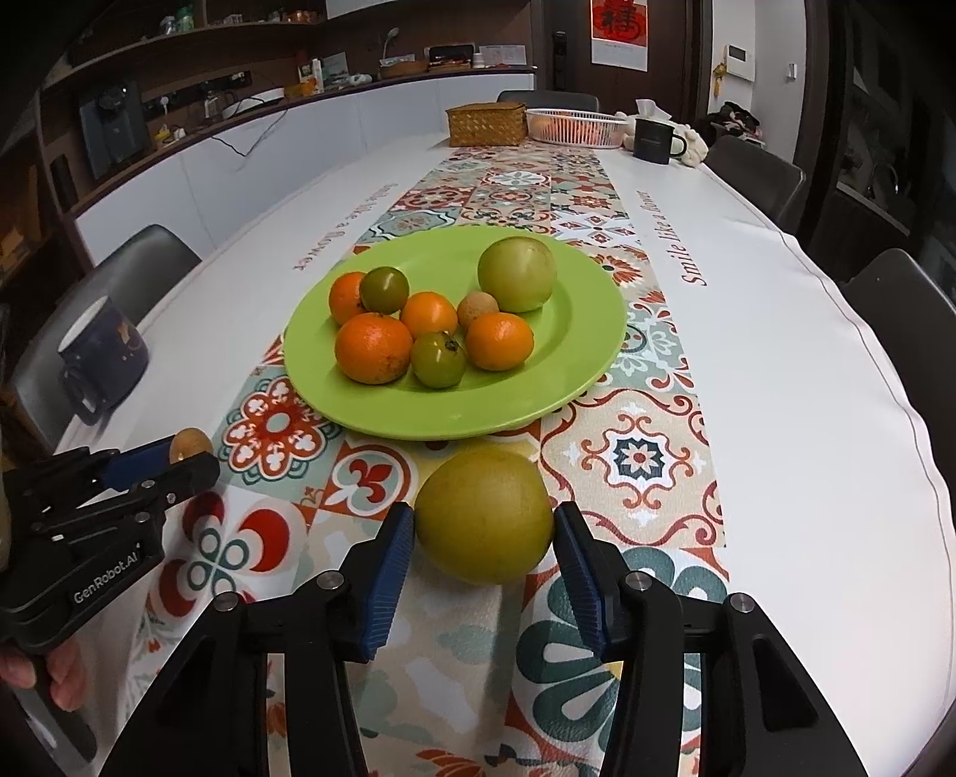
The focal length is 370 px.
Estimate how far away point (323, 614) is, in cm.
6.3
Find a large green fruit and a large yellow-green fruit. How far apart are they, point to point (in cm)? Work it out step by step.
Large green fruit: pixel (515, 268), depth: about 20.4 cm
Large yellow-green fruit: pixel (483, 508), depth: about 10.7 cm
Gap in the image plane: about 11.4 cm
Depth gap = 20.4 - 10.7 = 9.7 cm
Straight-line distance = sqrt(gap in the image plane^2 + depth gap^2) = sqrt(11.4^2 + 9.7^2) = 15.0 cm
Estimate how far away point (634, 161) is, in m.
0.580
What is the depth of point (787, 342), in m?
0.220
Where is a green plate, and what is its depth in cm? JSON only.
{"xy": [579, 327], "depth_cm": 20.9}
